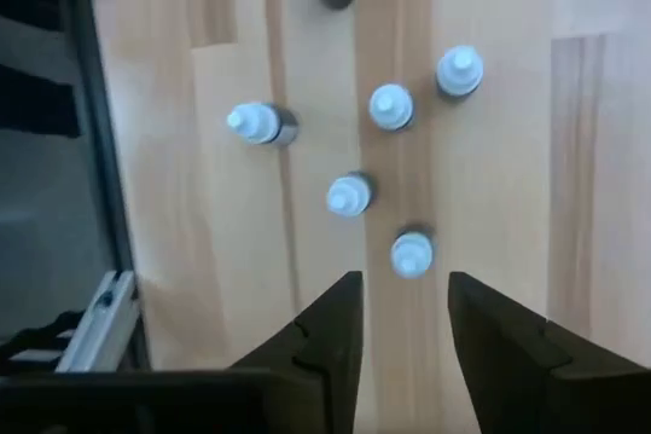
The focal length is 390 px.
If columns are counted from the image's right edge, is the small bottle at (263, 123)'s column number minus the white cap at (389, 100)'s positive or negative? positive
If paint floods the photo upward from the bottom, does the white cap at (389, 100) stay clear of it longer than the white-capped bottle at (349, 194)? yes
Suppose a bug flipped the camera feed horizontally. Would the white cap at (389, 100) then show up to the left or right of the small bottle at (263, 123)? left
